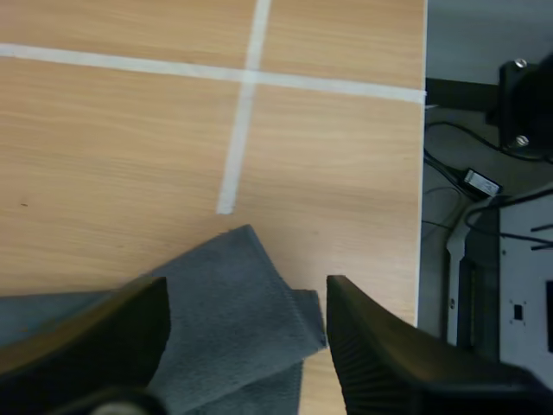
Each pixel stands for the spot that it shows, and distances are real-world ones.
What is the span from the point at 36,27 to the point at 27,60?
3.3cm

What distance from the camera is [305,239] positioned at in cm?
24.7

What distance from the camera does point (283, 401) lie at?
21.6cm

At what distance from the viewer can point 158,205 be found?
0.830ft

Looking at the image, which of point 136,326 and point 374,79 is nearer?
point 136,326

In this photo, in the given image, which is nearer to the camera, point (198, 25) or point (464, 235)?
point (198, 25)

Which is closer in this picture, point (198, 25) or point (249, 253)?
point (249, 253)

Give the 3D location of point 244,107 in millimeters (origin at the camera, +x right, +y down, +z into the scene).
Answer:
(-31, -79, 272)

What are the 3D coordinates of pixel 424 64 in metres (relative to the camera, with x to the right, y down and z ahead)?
(0.120, -0.119, 0.282)

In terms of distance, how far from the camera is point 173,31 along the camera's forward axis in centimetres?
28.9

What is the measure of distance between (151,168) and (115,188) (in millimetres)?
31

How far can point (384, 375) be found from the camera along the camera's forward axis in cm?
6.2

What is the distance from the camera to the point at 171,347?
7.99 inches

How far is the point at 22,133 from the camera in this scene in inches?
10.49

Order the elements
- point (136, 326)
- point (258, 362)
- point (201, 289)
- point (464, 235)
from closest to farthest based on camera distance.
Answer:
point (136, 326) → point (258, 362) → point (201, 289) → point (464, 235)

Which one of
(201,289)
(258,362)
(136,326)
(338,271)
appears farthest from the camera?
(338,271)

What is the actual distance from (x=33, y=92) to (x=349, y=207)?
0.274 metres

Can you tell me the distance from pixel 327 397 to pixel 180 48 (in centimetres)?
29.3

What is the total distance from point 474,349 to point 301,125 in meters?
0.751

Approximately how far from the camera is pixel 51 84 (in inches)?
10.90

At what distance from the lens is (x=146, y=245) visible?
246mm

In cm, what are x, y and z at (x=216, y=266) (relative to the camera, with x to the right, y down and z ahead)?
(-4.2, 3.9, 21.4)

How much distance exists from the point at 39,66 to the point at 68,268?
0.175 m
